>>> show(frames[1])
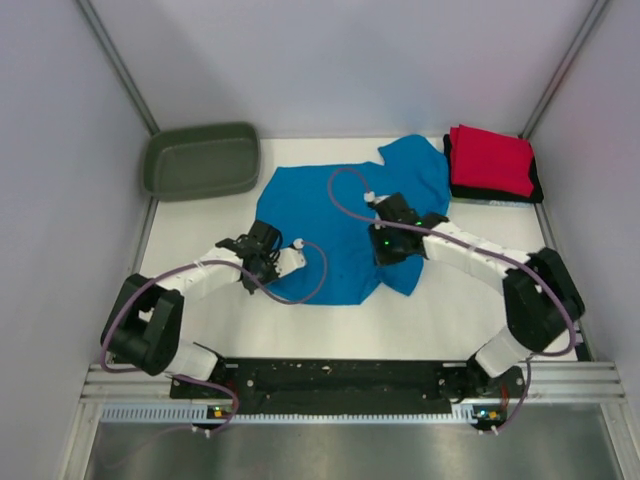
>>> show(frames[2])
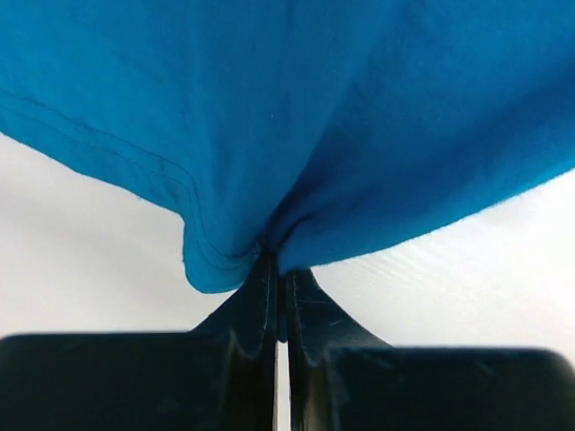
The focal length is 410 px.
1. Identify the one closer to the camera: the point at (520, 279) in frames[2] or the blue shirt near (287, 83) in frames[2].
blue shirt near (287, 83) in frames[2]
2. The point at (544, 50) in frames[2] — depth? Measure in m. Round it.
0.10
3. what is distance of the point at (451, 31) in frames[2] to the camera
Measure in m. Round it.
0.10
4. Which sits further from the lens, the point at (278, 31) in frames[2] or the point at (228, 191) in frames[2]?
point at (228, 191) in frames[2]
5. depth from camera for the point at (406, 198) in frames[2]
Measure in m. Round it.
0.13
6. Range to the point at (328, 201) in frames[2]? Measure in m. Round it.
0.14
